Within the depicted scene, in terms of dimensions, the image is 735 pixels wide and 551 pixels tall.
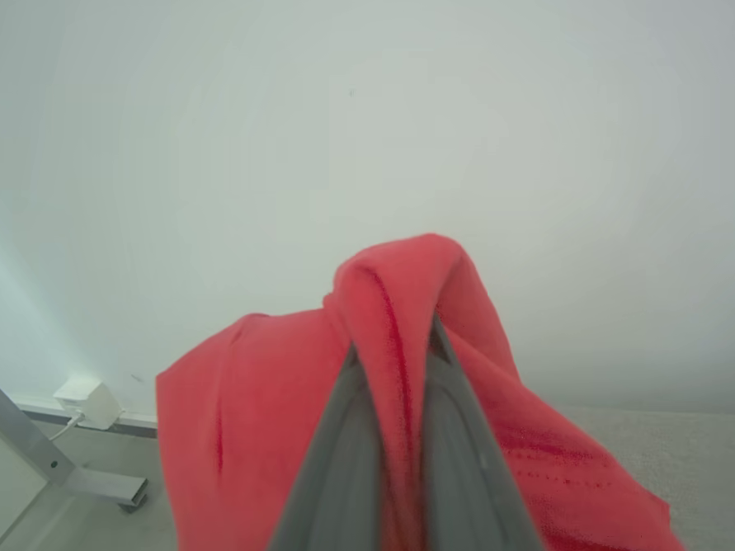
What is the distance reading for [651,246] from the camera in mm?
383

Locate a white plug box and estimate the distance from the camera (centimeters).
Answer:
(89,401), 79.8 centimeters

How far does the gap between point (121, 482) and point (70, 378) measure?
26.4 cm

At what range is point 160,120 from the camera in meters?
0.474

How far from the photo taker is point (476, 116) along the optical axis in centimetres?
37.6

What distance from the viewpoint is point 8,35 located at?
0.477 meters

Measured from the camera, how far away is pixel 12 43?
0.481 metres

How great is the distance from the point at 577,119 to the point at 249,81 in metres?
0.323

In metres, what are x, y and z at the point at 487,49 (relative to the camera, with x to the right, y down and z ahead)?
(0.105, -0.197, 0.349)

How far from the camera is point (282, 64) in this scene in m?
0.406

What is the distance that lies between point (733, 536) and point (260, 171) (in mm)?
531

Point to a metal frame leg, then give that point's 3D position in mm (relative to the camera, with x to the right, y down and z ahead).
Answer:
[11, 425], at (-595, 250, 653)

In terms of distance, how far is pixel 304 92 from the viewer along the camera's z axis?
0.412m

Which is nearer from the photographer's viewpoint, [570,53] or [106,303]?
[570,53]

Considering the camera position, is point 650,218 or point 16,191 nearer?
point 650,218

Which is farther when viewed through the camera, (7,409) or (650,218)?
(7,409)

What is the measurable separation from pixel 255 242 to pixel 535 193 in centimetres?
33.6

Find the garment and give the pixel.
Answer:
(242, 440)

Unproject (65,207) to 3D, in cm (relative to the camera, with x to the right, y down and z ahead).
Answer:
(-43.5, -9.8, 58.4)

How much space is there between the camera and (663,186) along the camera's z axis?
1.168 ft
